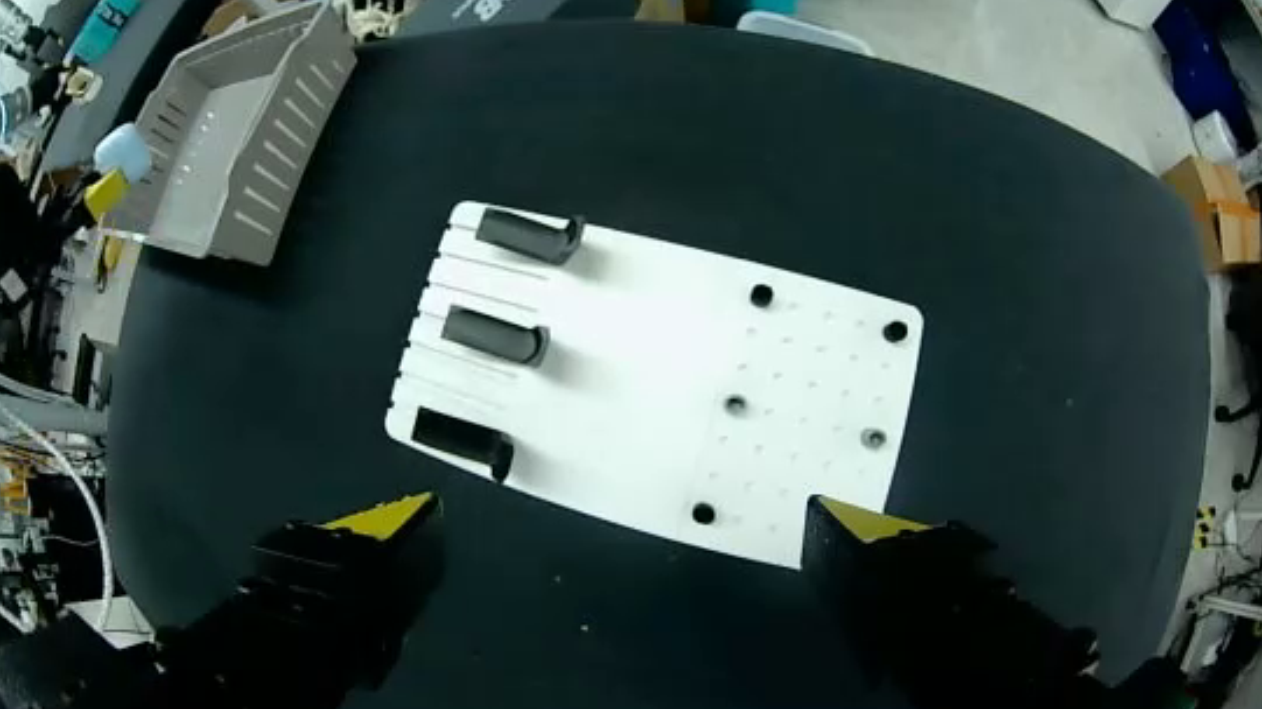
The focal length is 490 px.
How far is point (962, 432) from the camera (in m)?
0.24
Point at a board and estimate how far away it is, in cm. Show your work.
Location: (661, 383)
Opposite edges: (619, 525), (689, 247)
Apparent span = sqrt((689 - 619)^2 + (525 - 247)^2) = 287 px
Physical span ≈ 16.0 cm
Distance = focal length * physical span / apparent span = 490 * 16.0 / 287 = 27.3 cm
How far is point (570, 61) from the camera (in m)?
0.33
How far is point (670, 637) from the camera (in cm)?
24.1
